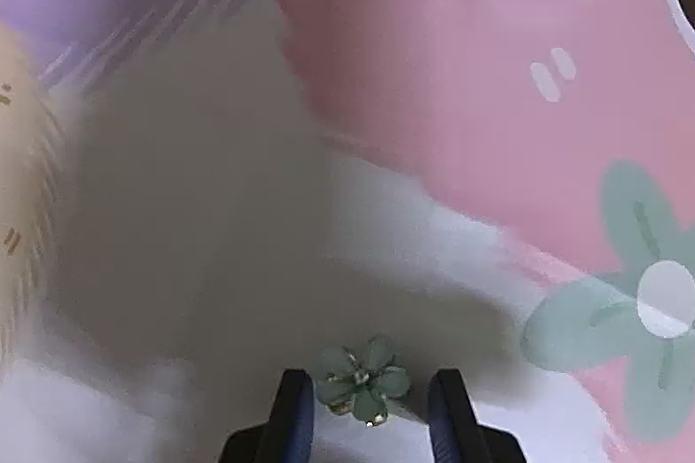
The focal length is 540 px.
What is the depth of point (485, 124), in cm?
13.4
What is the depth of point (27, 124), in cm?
13.6
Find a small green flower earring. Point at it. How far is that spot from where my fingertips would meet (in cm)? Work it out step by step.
Where the fingertips would meet: pixel (374, 393), depth ≈ 12.9 cm
Small green flower earring: pixel (360, 379), depth ≈ 12.5 cm
Ahead = object depth − fingertip depth = 12.5 − 12.9 = -0.4 cm
Right of the fingertips ≈ -0.3 cm
Down from the fingertips ≈ -0.5 cm
Straight-line distance = √(ahead² + right² + down²) = √((-0.4)² + (-0.3)² + (-0.5)²) = 0.7 cm
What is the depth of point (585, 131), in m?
0.13
